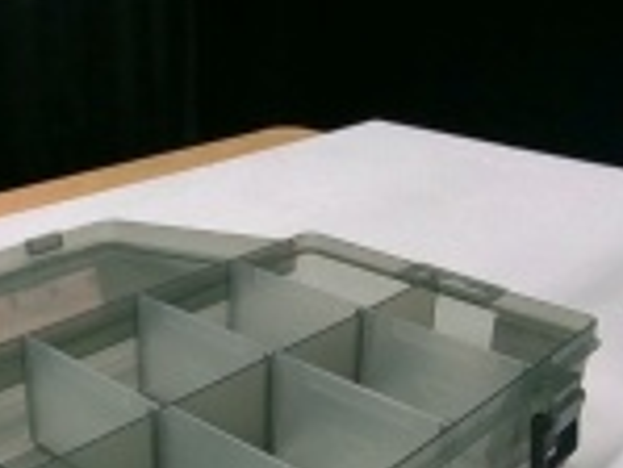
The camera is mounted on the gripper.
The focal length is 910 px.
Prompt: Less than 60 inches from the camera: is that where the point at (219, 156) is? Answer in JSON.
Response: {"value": true}

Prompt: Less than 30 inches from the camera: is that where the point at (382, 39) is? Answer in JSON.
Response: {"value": false}

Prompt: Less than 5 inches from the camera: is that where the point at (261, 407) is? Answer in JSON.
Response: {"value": false}

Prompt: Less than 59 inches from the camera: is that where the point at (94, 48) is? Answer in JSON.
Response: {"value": false}

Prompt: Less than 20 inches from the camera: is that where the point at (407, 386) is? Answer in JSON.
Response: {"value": true}

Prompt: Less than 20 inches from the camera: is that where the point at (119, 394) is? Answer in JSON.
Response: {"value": true}

